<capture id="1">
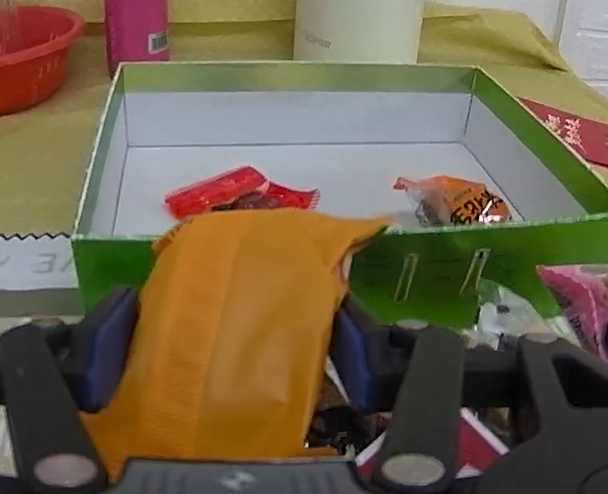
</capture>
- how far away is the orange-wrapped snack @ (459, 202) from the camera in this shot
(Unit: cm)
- Approx. 33.2 cm
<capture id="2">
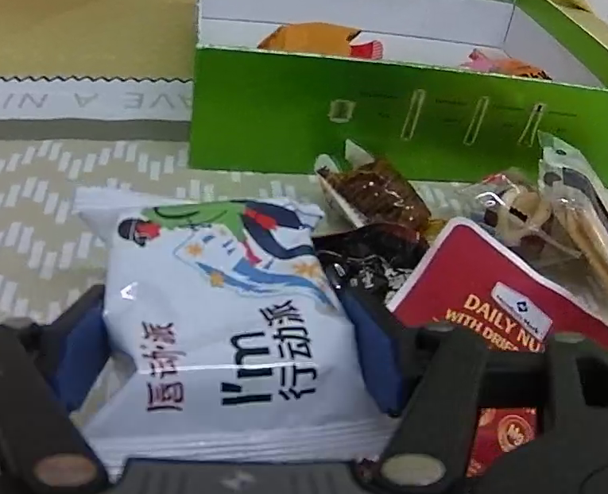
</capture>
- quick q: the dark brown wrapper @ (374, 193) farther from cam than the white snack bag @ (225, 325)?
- Yes
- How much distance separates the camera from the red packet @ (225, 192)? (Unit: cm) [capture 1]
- Approx. 37.5 cm
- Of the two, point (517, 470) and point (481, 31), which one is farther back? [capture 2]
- Point (481, 31)
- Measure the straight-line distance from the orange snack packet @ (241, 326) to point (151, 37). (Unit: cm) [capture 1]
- Approx. 48.1 cm
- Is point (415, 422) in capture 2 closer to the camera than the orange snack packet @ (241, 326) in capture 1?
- Yes
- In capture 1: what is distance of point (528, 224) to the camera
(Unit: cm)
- Approx. 27.1 cm
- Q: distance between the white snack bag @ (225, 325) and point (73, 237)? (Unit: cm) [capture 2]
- Approx. 15.0 cm
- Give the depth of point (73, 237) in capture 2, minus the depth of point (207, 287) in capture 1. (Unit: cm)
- 12.5 cm
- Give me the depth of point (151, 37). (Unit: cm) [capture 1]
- Approx. 53.0 cm
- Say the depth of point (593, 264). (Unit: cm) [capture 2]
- Approx. 25.8 cm
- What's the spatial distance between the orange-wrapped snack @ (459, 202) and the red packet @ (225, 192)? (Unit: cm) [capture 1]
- Approx. 14.6 cm
